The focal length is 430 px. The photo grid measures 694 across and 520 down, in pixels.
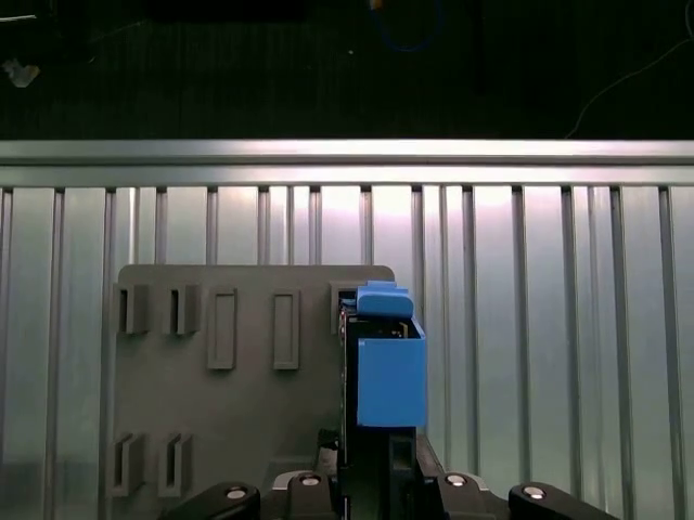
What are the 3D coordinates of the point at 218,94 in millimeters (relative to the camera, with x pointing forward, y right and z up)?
(1116, -337, 447)

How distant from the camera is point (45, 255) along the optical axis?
323 mm

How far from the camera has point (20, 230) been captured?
323mm

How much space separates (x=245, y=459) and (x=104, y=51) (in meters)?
1.209

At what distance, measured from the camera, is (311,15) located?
1131 mm

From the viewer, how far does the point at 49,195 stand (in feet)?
1.067

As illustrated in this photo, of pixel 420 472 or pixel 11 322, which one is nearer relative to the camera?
pixel 420 472

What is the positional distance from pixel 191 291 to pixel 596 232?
1.026 ft

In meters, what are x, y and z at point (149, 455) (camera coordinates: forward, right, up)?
(0.308, -0.144, -0.138)

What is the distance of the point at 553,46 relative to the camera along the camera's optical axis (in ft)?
3.779

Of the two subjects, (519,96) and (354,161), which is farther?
(519,96)

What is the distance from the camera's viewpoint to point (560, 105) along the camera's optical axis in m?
1.139

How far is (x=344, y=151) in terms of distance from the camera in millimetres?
331

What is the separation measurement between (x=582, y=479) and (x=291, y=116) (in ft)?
3.344

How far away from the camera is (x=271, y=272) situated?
0.318m

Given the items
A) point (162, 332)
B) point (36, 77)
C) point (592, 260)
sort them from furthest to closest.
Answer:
1. point (36, 77)
2. point (592, 260)
3. point (162, 332)

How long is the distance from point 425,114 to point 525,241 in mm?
880

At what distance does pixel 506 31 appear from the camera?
1148 mm

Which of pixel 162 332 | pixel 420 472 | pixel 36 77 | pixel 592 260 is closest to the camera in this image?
pixel 420 472

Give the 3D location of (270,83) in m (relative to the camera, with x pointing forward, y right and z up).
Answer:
(1.120, -0.202, 0.476)

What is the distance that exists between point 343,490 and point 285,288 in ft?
0.652

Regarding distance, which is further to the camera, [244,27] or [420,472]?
[244,27]

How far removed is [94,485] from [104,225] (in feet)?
0.641
